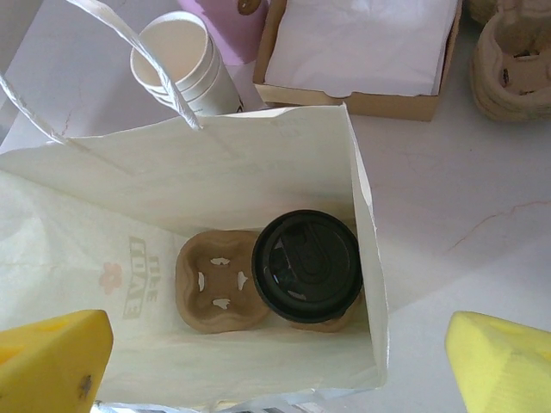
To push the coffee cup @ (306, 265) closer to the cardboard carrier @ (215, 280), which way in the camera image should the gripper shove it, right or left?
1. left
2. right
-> 1
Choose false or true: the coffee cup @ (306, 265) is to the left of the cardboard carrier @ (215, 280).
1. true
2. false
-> 2
